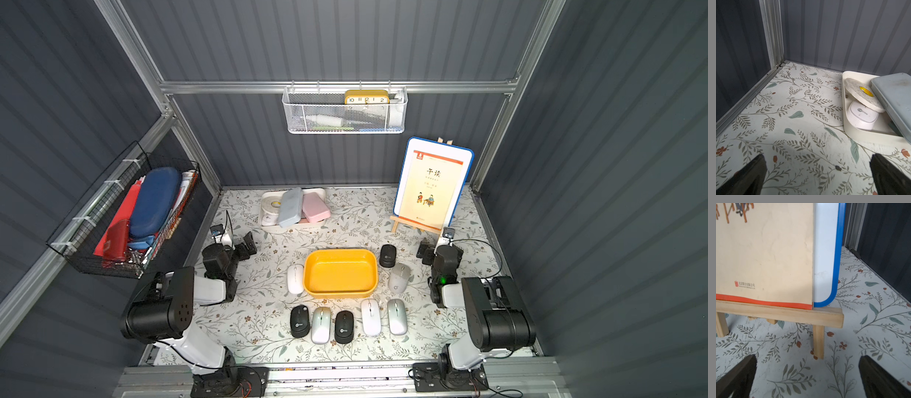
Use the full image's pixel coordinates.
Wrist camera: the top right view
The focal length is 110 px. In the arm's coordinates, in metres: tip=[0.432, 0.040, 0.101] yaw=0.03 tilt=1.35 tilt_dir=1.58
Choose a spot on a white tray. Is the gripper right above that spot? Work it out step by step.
White tray: pixel (844, 101)
Where the gripper would land: (811, 187)
Gap right in the picture ~ 0.062 m
Gap up in the picture ~ 0.127 m
Picture right, in the arm's axes = (cos(yaw), sin(yaw)) = (cos(0.03), sin(0.03)) = (1.000, 0.030)
Picture up, in the arm's axes = (-sin(yaw), cos(yaw)) = (-0.030, 1.000)
Move = gap right * picture right + gap up * picture up = 0.062 * (1.000, 0.030) + 0.127 * (-0.030, 1.000) = (0.058, 0.129) m
New position = tip + move = (0.432, 0.040) + (0.058, 0.129) = (0.490, 0.169) m
Length of the move = sqrt(0.058**2 + 0.129**2) = 0.141 m
Lined up (within 0.02 m)? 0.141 >= 0.02, so no
